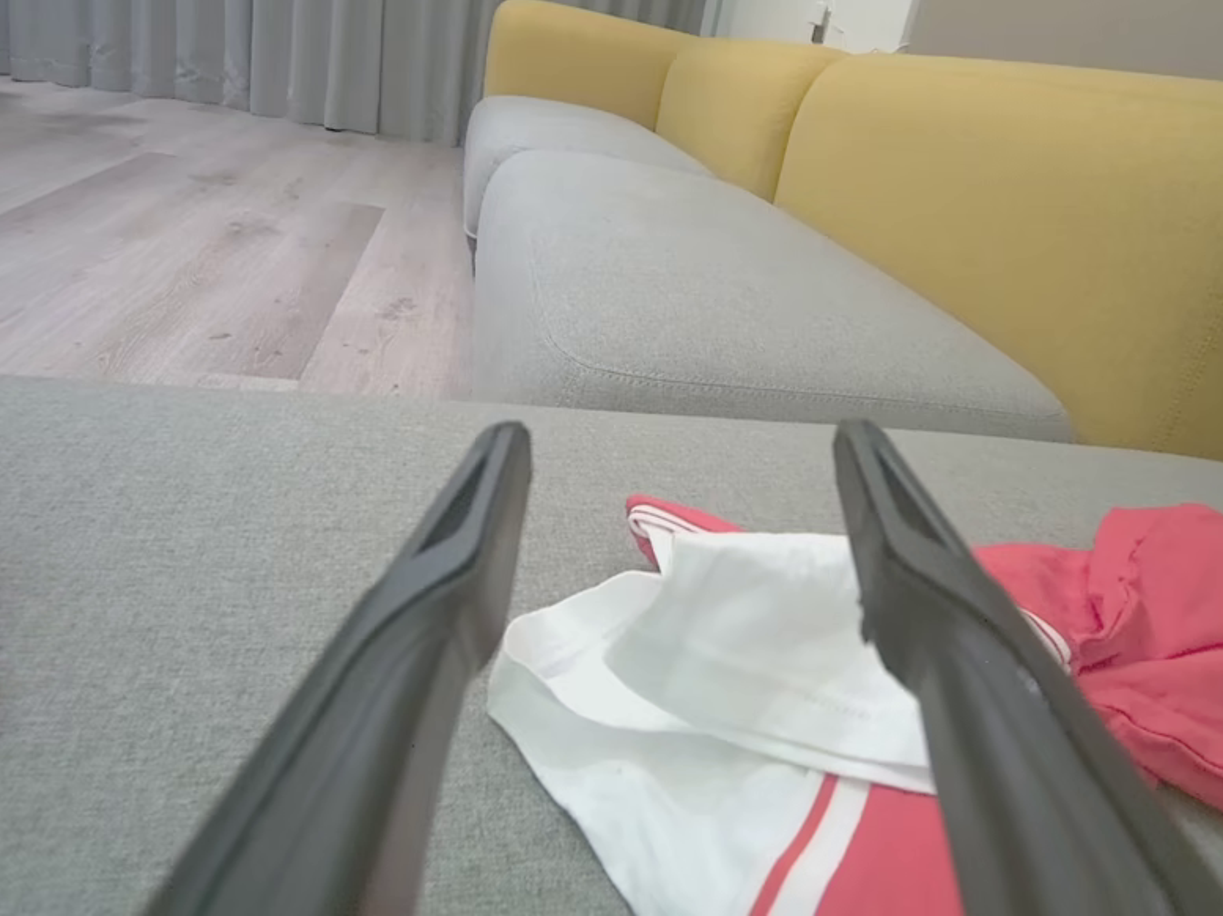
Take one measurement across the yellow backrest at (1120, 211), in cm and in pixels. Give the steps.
Real size ≈ 39.1 cm
Endpoints: (1076, 425), (1149, 77)
Apparent size = sqrt((1149 - 1076)^2 + (425 - 77)^2) = 356 px
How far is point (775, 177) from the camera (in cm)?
171.2
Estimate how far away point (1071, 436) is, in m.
0.77
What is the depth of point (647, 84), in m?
2.64
